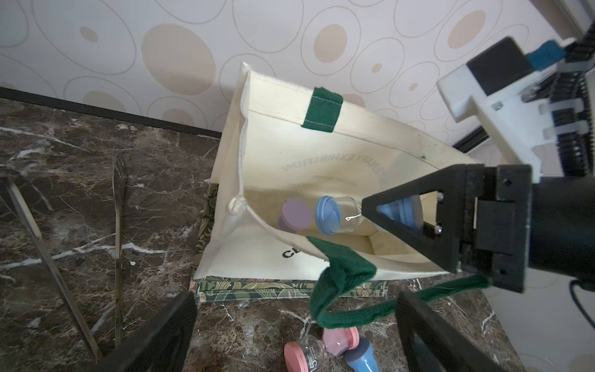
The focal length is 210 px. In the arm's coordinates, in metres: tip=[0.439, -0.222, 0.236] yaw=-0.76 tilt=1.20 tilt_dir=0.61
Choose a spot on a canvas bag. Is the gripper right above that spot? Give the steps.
Canvas bag: pixel (277, 160)
Spot straight below the gripper: (213, 341)
Gap right in the picture ~ 0.012 m
Gap up in the picture ~ 0.155 m
Picture right, in the arm's axes = (cos(yaw), sin(yaw)) = (cos(-0.76), sin(-0.76)) = (0.725, -0.689)
Picture up, in the arm's axes = (-sin(yaw), cos(yaw)) = (0.689, 0.725)
Move = gap right * picture right + gap up * picture up = 0.012 * (0.725, -0.689) + 0.155 * (0.689, 0.725) = (0.115, 0.104) m
Target = tip + move = (0.439, -0.222) + (0.115, 0.104) = (0.554, -0.118) m
Distance to move = sqrt(0.115**2 + 0.104**2) = 0.155 m
Lined up (within 0.02 m)? 0.155 >= 0.02, so no
